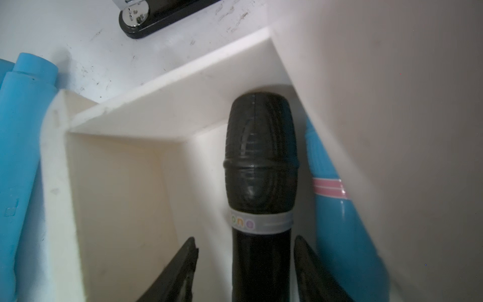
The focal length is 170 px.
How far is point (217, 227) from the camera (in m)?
0.133
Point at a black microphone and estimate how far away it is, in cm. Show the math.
Location: (260, 165)
Opposite edges: (227, 197), (294, 197)
Size in the image = 294 - 227 = 67 px
Actual size ≈ 3.4 cm
Distance = focal length × actual size / size in the image = 170 × 3.4 / 67 = 8.6 cm
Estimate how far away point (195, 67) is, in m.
0.077
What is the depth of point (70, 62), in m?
0.183
